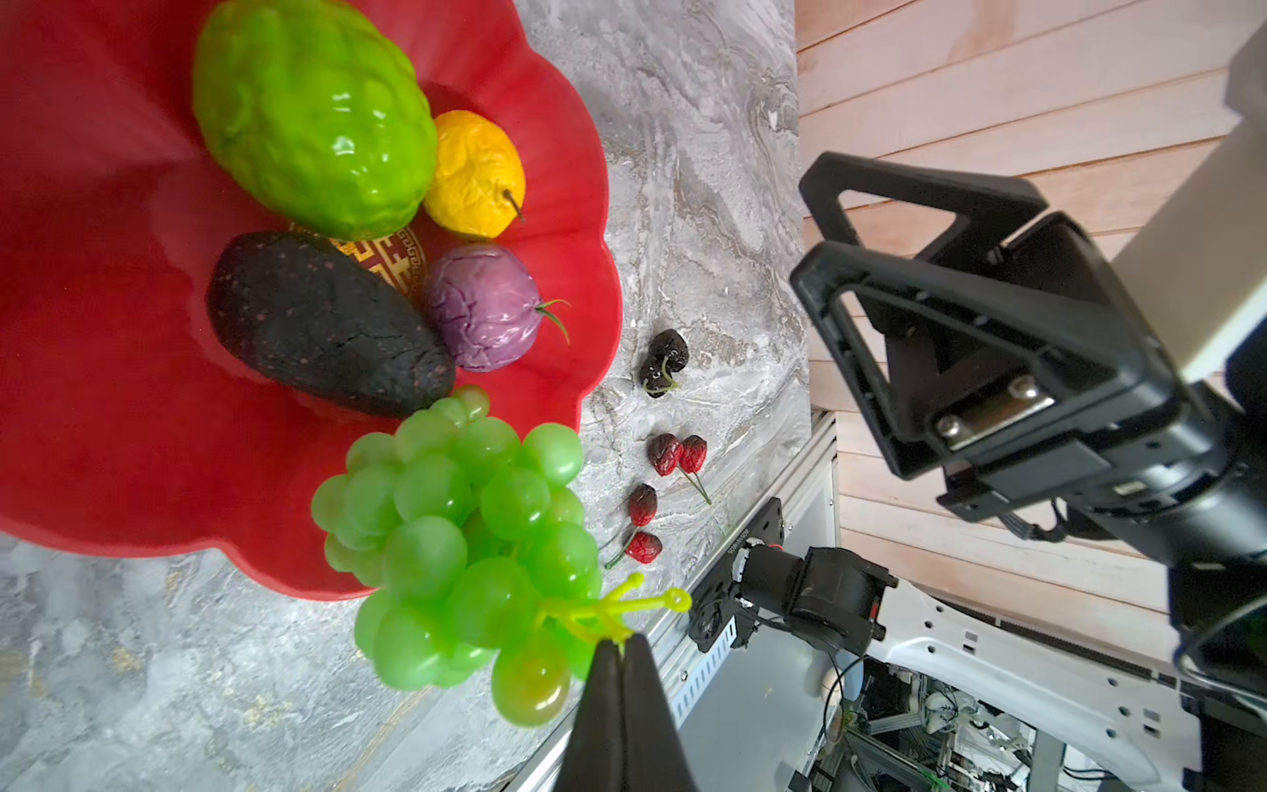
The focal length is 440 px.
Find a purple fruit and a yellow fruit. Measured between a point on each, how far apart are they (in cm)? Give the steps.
Purple fruit: pixel (486, 309), depth ≈ 19.8 cm
Yellow fruit: pixel (468, 204), depth ≈ 19.9 cm
Offset in the image plane ≈ 4.5 cm
Depth offset = 19.9 - 19.8 = 0.1 cm
Straight-line distance = √(offset in the image plane² + depth offset²) = √(4.5² + 0.1²) = 4.5 cm
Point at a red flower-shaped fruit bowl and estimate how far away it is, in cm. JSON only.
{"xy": [160, 455], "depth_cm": 14.8}
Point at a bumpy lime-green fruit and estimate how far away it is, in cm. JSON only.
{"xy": [310, 103], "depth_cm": 13.6}
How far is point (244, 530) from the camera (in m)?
0.153
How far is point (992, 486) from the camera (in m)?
0.141
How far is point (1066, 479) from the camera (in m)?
0.129
